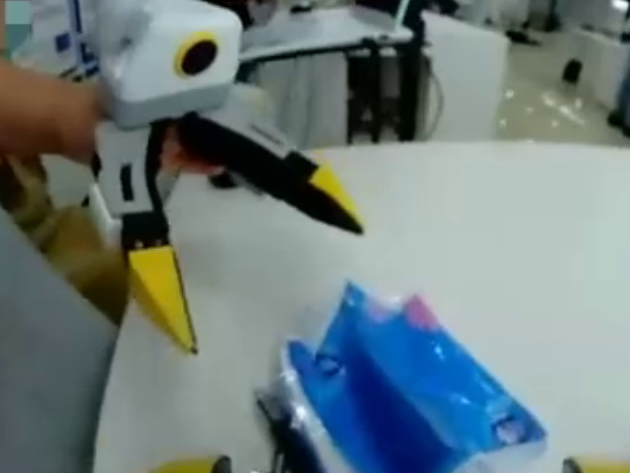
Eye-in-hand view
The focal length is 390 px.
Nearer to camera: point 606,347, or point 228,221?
point 606,347

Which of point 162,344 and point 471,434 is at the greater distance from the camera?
point 162,344

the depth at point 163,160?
25.3 centimeters

